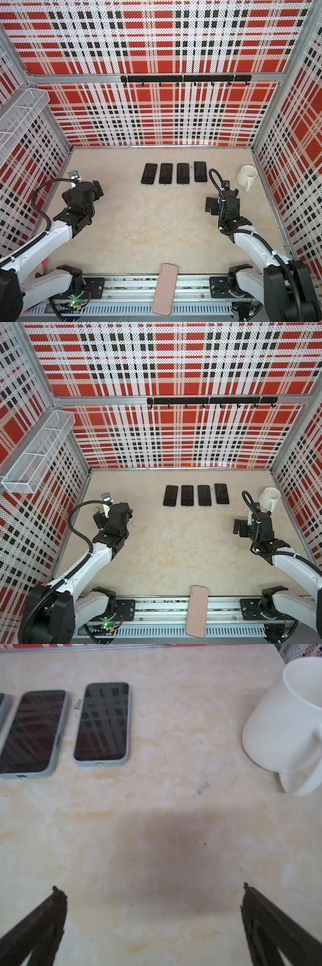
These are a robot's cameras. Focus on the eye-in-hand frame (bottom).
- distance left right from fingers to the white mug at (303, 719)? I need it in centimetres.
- Right 14.3 centimeters.
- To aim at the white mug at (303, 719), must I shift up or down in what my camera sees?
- Up.
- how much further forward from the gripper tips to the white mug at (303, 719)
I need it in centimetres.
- 12.1 centimeters.
